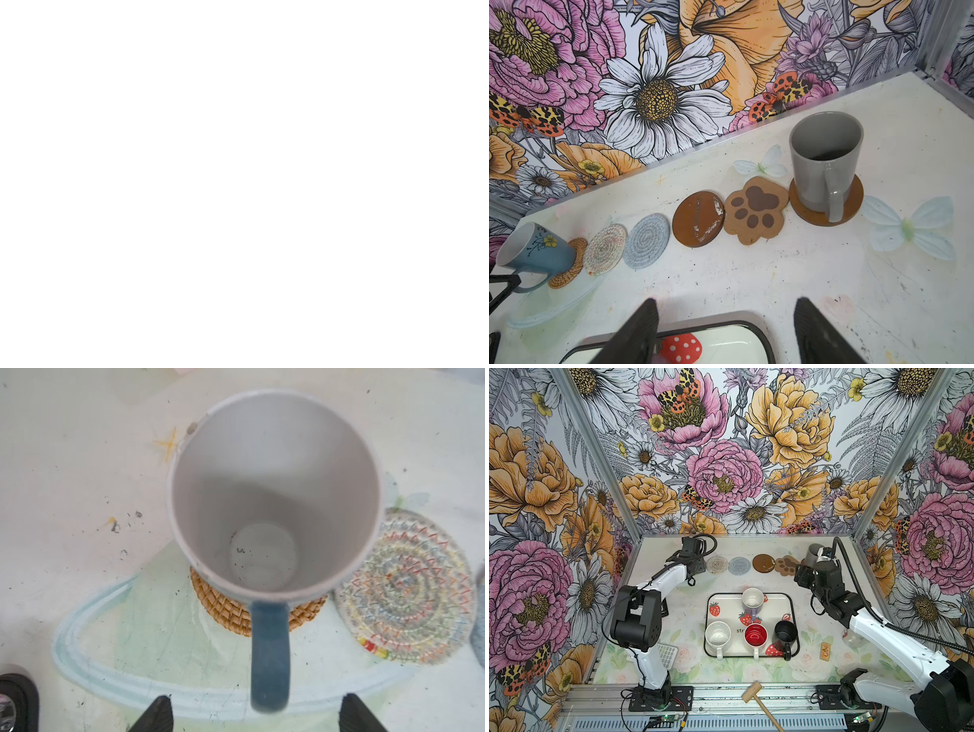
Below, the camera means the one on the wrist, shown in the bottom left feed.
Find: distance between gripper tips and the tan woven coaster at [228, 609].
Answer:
Distance is 4.1 in.
